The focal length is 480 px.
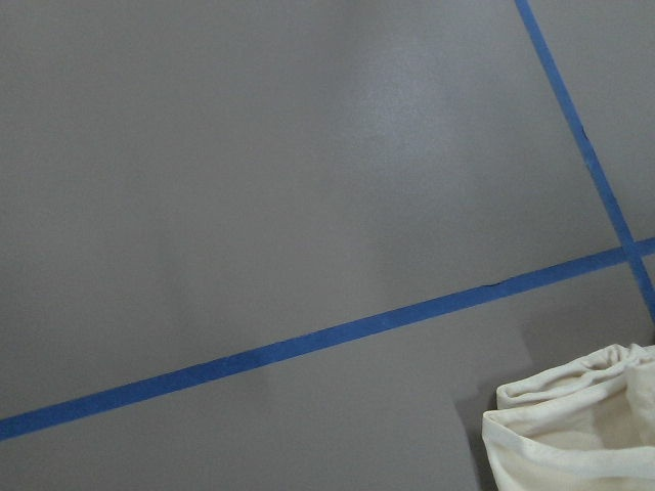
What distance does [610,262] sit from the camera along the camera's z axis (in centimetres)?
29.6

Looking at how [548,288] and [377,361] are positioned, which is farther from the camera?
[548,288]

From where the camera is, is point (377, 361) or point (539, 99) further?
point (539, 99)

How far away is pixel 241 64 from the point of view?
29.8cm

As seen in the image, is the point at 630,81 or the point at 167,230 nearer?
the point at 167,230

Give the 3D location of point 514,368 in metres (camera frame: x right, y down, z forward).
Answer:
(0.106, 0.069, 0.272)

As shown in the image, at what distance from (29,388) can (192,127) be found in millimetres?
166

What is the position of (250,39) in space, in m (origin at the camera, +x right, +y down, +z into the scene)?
(-0.050, -0.133, 0.303)

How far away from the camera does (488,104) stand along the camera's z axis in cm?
31.2

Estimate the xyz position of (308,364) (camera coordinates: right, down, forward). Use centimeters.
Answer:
(-1.1, 6.3, 25.9)

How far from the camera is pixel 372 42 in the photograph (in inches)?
12.32

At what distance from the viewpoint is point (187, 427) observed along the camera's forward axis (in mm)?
244

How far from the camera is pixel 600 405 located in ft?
0.862

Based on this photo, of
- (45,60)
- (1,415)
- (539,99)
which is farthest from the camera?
(539,99)

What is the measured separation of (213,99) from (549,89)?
0.222m

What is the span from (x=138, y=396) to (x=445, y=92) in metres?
0.257

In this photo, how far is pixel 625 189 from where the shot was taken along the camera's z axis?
1.016ft

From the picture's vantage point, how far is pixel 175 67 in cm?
29.2

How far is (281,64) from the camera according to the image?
301 millimetres

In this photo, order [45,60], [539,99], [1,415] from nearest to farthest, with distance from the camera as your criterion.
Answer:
[1,415] < [45,60] < [539,99]

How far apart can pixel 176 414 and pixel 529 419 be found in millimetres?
188

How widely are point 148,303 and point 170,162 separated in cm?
8.3

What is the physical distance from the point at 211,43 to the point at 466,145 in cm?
17.3
